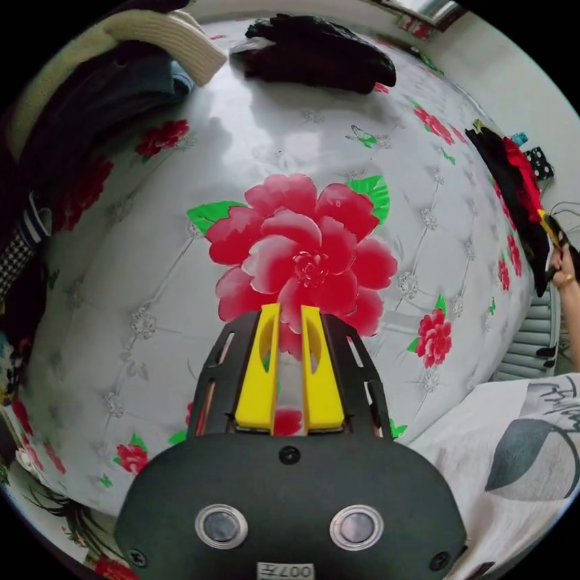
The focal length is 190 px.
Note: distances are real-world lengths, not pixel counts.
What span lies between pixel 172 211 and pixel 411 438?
20.88 inches

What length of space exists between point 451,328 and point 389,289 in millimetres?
172

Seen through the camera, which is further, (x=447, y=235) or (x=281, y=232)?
(x=447, y=235)

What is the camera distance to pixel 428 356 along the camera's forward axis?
0.258 meters

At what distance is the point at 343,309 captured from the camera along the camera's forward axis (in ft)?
0.795

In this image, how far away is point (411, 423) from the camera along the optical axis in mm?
237

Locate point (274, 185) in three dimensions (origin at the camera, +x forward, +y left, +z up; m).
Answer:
(0.249, 0.022, 0.147)

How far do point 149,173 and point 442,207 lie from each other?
53.8cm

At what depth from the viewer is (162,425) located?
0.191 m

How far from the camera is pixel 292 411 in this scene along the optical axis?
220 mm

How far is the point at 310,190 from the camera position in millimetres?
256

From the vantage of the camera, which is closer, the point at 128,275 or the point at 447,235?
the point at 128,275

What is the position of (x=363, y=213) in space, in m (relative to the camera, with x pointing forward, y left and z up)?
(0.263, -0.108, 0.116)

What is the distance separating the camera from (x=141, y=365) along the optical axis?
19.9 centimetres

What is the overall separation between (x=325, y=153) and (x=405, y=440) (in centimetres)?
50.9

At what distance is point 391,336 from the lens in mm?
250

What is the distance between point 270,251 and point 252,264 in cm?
2.7

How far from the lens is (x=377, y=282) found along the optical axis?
254 millimetres

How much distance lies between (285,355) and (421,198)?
368 mm

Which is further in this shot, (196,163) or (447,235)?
(447,235)

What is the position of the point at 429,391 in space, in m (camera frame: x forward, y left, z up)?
(0.250, -0.245, -0.173)
